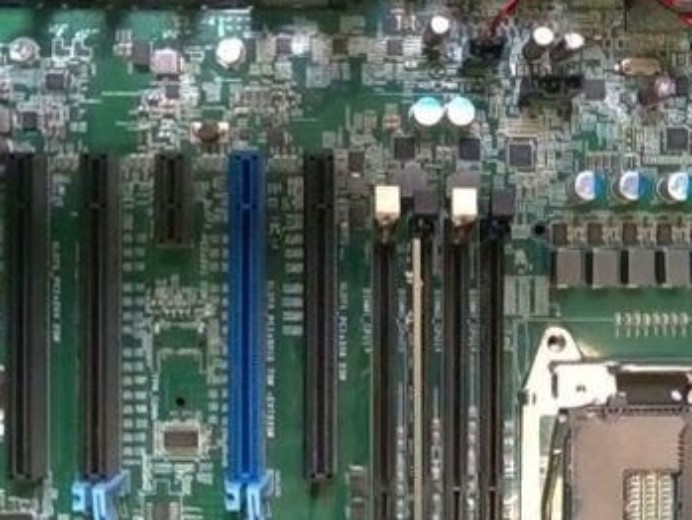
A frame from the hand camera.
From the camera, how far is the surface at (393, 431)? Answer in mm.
About 223 mm from the camera.
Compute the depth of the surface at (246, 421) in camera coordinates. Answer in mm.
That's 218 mm.
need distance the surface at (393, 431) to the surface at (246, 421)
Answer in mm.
Estimated: 42 mm.
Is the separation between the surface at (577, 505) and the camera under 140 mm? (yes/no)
No.
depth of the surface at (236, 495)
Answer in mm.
About 211 mm.
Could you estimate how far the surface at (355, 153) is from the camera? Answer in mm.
224 mm or so.
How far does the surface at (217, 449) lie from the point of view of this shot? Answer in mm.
I'd say 224 mm.
